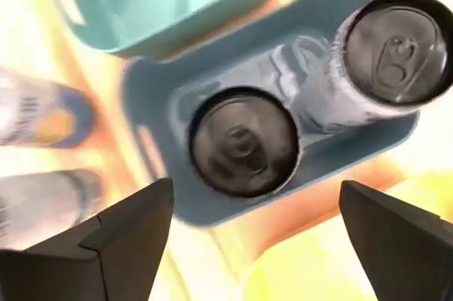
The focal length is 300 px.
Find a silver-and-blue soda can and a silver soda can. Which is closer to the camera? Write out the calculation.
Silver-and-blue soda can: at (16, 110), depth ~ 20.9 cm
Silver soda can: at (391, 68), depth ~ 13.4 cm
Depths: 13.4 < 20.9
Closer to the camera: silver soda can
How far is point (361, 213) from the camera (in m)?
0.092
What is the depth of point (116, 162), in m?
0.309
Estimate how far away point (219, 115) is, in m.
0.142
